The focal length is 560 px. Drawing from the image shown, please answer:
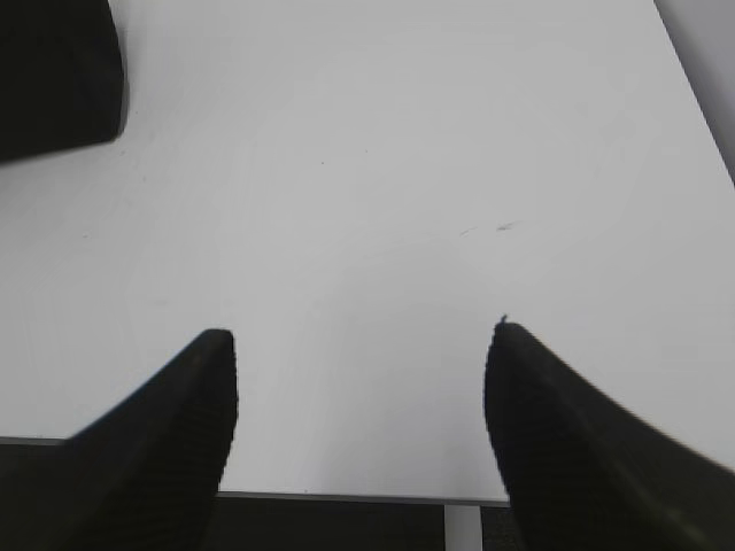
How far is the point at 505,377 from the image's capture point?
108 mm

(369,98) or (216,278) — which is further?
(369,98)

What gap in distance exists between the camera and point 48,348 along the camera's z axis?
34.5 centimetres

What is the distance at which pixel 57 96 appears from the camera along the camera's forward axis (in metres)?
0.398

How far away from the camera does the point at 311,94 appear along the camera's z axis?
0.463m

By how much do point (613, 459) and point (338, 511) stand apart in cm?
27.1

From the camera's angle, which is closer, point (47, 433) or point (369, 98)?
point (47, 433)

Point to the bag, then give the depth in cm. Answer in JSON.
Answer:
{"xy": [52, 75], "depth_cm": 38.6}

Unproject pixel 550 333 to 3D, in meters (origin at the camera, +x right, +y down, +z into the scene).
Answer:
(0.110, 0.048, 0.345)

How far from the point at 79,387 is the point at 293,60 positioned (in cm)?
30.8

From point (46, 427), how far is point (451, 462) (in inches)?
8.94

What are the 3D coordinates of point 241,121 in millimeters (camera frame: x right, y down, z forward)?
(-102, -106, 447)

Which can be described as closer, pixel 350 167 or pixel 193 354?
pixel 193 354

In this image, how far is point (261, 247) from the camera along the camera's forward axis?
38.2 cm

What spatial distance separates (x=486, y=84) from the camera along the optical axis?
0.466 metres

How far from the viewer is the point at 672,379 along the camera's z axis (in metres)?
0.329

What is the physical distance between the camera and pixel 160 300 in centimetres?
36.2

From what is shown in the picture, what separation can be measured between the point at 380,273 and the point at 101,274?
0.183 m
